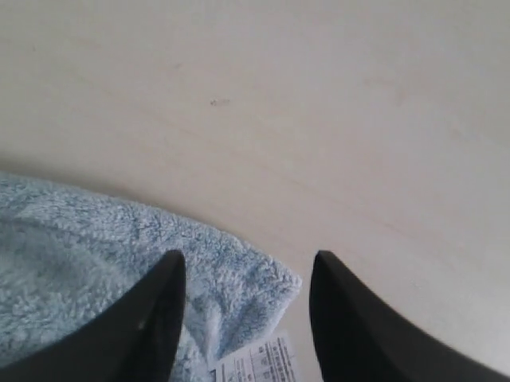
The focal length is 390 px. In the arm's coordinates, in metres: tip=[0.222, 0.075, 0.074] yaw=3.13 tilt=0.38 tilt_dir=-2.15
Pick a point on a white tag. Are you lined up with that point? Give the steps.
White tag: pixel (268, 360)
Going straight down, the gripper lands at: (218, 234)
Error right in the picture: about 0.024 m
Error up in the picture: about -0.060 m
Picture right, in the arm's axes = (cos(yaw), sin(yaw)) = (cos(3.13), sin(3.13)) = (-1.000, 0.012)
Picture up, in the arm's axes = (-sin(yaw), cos(yaw)) = (-0.012, -1.000)
Move = error right * picture right + error up * picture up = 0.024 * (-1.000, 0.012) + (-0.060) * (-0.012, -1.000) = (-0.023, 0.060) m
Goal = tip + move = (0.222, 0.075) + (-0.023, 0.060) = (0.199, 0.135) m
Length of the move = sqrt((-0.023)^2 + 0.060^2) = 0.064 m
Lined up (within 0.02 m)? 0.064 >= 0.02, so no
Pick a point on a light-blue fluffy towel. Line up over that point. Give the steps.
Light-blue fluffy towel: pixel (76, 247)
Going straight down, the gripper lands at: (218, 234)
Error right in the picture: about -0.062 m
Error up in the picture: about -0.003 m
Picture right, in the arm's axes = (cos(yaw), sin(yaw)) = (cos(3.13), sin(3.13)) = (-1.000, 0.012)
Picture up, in the arm's axes = (-sin(yaw), cos(yaw)) = (-0.012, -1.000)
Move = error right * picture right + error up * picture up = -0.062 * (-1.000, 0.012) + (-0.003) * (-0.012, -1.000) = (0.062, 0.002) m
Goal = tip + move = (0.222, 0.075) + (0.062, 0.002) = (0.284, 0.077) m
Length of the move = sqrt(0.062^2 + 0.002^2) = 0.062 m
Lined up before the move (within 0.02 m)? 0.062 >= 0.02, so no
